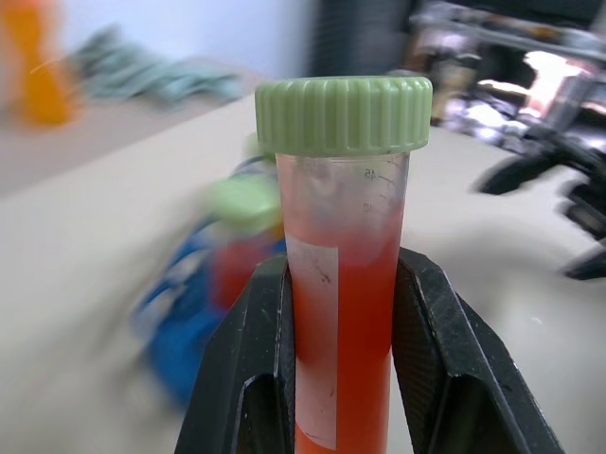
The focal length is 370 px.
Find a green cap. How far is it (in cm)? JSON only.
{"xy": [329, 115], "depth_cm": 6.4}
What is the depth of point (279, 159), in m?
0.074
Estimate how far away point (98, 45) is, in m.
0.541
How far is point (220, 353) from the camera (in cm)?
6.3
